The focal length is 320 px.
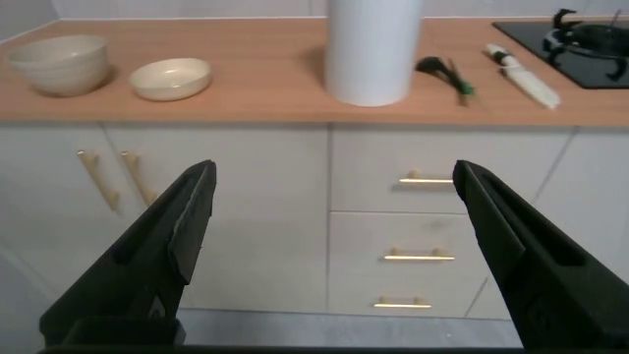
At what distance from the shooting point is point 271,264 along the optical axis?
2.466 ft

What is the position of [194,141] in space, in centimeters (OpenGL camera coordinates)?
(-19.8, 5.8, -52.8)

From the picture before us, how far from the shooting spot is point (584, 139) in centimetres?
50.1

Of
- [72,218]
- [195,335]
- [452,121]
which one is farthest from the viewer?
[195,335]

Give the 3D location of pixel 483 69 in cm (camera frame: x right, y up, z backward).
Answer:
(31.1, 19.8, -59.3)

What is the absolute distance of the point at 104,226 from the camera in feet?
2.287

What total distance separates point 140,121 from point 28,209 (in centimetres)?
40.4

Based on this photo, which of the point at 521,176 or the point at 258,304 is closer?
the point at 521,176

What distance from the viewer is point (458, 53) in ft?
2.153

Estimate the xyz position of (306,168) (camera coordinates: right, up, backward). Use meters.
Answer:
(-0.015, 0.013, -0.555)

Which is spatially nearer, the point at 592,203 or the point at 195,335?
the point at 592,203

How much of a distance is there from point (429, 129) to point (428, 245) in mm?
294

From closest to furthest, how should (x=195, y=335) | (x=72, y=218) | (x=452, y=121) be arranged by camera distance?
1. (x=452, y=121)
2. (x=72, y=218)
3. (x=195, y=335)

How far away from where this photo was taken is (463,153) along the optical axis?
524 millimetres

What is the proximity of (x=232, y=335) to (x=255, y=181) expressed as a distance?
0.629m

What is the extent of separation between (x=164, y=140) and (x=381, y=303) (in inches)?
25.94

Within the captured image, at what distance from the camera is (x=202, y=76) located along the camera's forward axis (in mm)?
516

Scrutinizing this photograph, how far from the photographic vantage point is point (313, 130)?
0.502 m

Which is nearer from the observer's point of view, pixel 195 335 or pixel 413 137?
pixel 413 137

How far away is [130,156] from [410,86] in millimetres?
491

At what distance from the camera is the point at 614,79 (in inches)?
21.70

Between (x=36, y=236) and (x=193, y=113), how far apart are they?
58.3 centimetres

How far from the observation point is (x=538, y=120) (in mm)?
470
